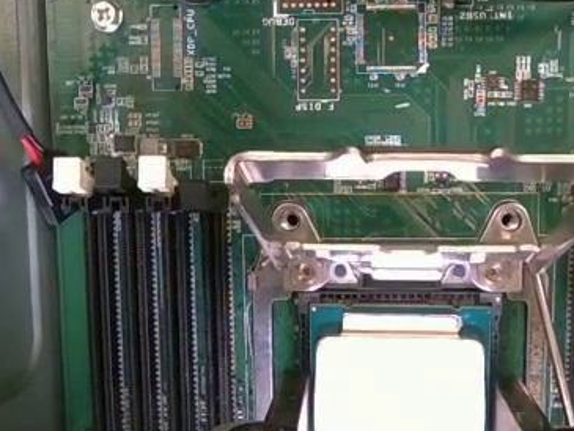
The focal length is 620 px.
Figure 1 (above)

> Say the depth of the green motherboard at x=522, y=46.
About 0.150 metres.
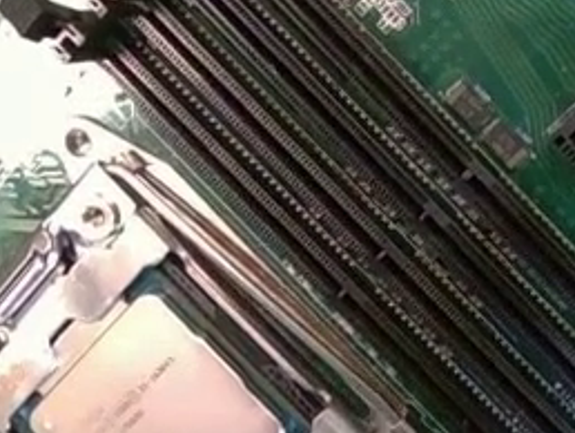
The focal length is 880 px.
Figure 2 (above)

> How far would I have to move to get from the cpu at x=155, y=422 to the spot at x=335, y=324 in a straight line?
Approximately 0.041 metres.
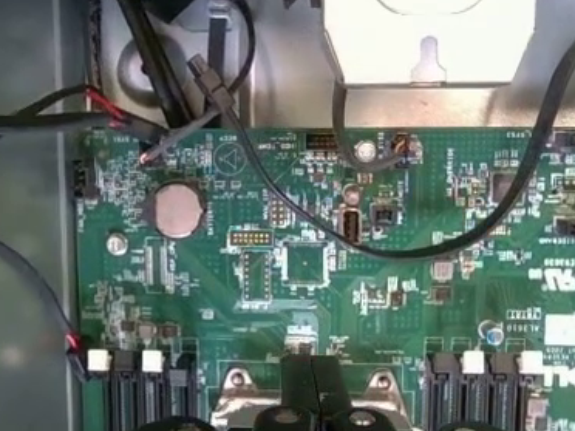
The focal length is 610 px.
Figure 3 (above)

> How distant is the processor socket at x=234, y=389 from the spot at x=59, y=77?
Approximately 0.136 metres.
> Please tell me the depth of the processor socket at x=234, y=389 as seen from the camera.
That's 0.238 metres.
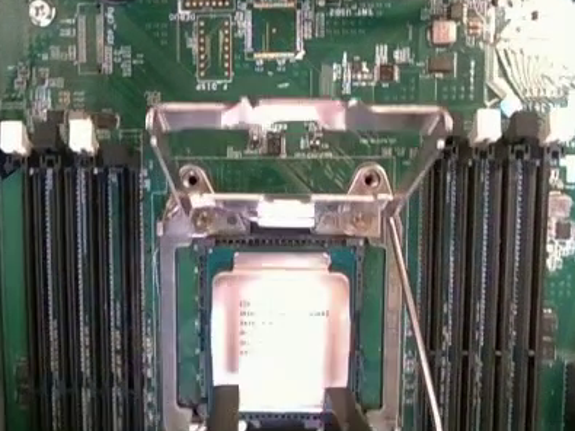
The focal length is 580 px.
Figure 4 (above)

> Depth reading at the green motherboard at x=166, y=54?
The camera is 0.180 metres from the green motherboard at x=166, y=54.
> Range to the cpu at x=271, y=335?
About 0.176 metres.
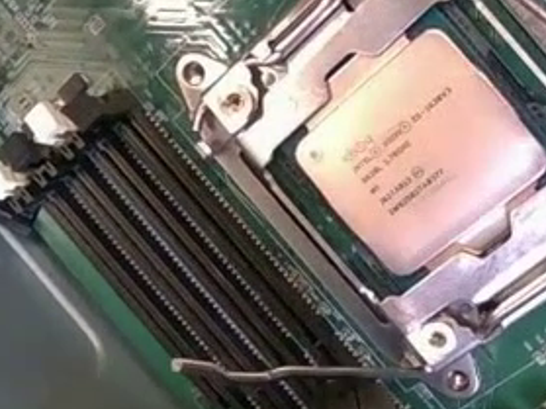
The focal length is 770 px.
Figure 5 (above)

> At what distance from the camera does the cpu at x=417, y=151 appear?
Looks like 0.164 metres.
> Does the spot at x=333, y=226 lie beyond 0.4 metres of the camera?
No
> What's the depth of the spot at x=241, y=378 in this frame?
It's roughly 0.196 metres from the lens.
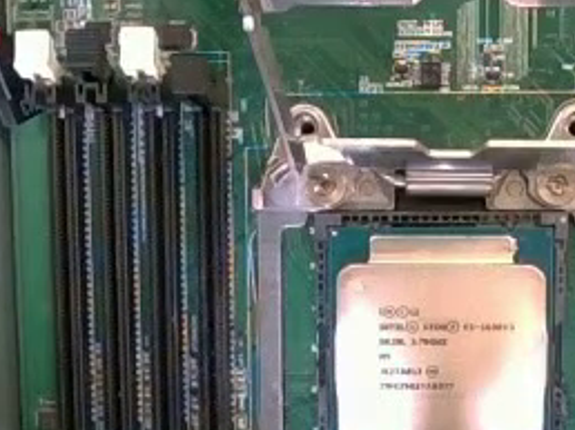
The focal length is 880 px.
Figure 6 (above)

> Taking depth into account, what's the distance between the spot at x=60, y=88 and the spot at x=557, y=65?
Best guess: 0.100 metres.
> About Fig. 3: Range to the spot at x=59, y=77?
Close to 0.221 metres.
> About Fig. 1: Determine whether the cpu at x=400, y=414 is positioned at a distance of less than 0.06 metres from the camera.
No
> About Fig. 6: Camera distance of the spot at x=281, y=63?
It's roughly 0.189 metres from the lens.
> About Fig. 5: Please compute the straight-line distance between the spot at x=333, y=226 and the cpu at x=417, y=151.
That's roughly 0.027 metres.
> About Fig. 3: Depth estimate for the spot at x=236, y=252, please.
Looks like 0.234 metres.
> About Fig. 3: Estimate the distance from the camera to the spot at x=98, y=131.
0.232 metres, roughly.
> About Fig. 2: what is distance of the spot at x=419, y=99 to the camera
Approximately 0.144 metres.
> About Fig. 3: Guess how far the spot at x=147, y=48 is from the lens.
The camera is 0.229 metres from the spot at x=147, y=48.
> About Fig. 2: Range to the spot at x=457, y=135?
The spot at x=457, y=135 sits about 0.146 metres away.
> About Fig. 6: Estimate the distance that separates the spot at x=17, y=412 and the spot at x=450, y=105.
Roughly 0.116 metres.
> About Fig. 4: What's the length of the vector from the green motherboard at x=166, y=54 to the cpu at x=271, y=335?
Roughly 0.094 metres in a straight line.
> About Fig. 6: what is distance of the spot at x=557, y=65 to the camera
Depth: 0.181 metres.
